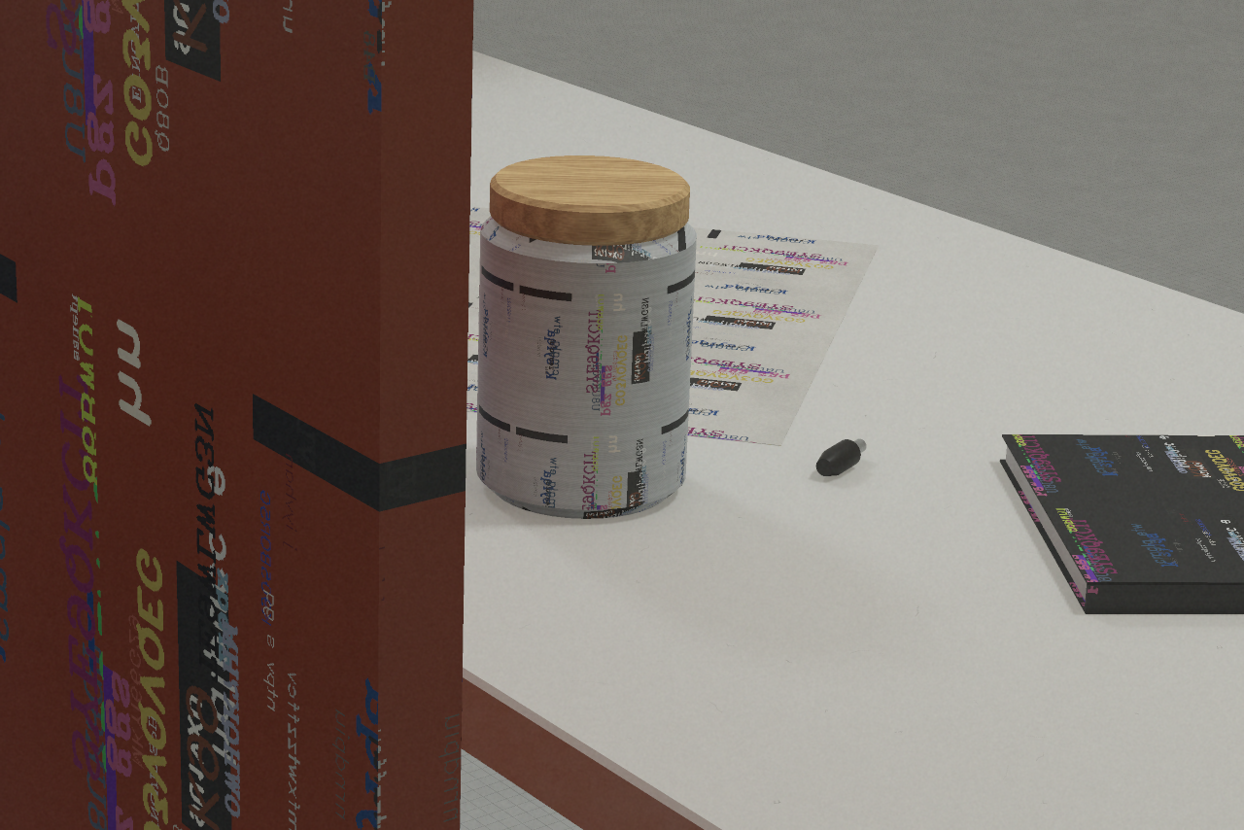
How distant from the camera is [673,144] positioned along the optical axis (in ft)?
5.190

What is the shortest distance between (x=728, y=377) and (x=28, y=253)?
1.968 feet

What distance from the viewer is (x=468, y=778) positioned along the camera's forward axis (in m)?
2.418

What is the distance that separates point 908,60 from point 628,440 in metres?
4.149

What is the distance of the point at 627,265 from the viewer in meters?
1.016

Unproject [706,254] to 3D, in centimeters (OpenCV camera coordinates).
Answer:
(4.1, -7.9, 138.2)

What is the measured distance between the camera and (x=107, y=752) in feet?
2.146

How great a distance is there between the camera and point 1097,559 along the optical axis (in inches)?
39.50

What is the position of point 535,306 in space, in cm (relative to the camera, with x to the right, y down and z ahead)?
(-3.1, -3.9, 102.3)

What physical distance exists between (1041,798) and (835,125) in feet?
12.557

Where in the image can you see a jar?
(585,335)

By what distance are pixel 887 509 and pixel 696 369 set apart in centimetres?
17.0

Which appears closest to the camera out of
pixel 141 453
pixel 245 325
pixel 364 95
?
pixel 364 95

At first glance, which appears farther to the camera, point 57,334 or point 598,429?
point 598,429

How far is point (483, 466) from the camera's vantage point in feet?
3.496

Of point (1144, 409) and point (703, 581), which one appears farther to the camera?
point (1144, 409)

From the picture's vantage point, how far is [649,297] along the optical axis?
1.025 m

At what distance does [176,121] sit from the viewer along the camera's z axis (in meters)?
0.571
